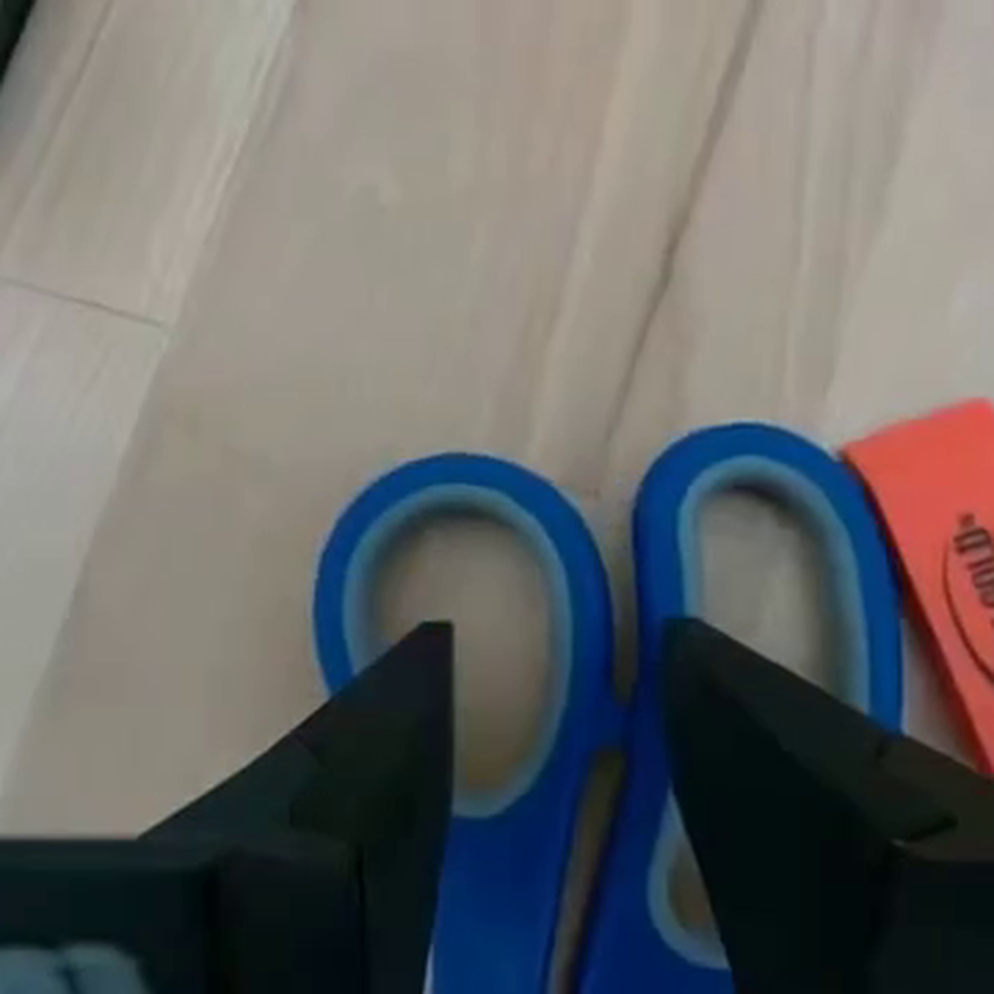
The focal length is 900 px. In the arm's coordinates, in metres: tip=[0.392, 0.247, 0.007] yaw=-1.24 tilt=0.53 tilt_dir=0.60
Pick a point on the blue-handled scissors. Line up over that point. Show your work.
Blue-handled scissors: at (583, 641)
Where the gripper would land: (557, 651)
Offset right in the image ≈ 0.003 m
Offset up in the image ≈ 0.001 m
Image right, in the arm's axes = (cos(yaw), sin(yaw)) = (cos(-1.24), sin(-1.24)) = (0.325, -0.946)
Image up, in the arm's axes = (-sin(yaw), cos(yaw)) = (0.946, 0.325)
Move = offset right × image right + offset up × image up = 0.003 × (0.325, -0.946) + 0.001 × (0.946, 0.325) = (0.002, -0.003) m
New position = tip + move = (0.392, 0.247) + (0.002, -0.003) = (0.394, 0.244) m
Length of the move = √(0.002² + (-0.003)²) = 0.004 m
Lined up before moving (within 0.02 m)? 0.004 < 0.02, so yes
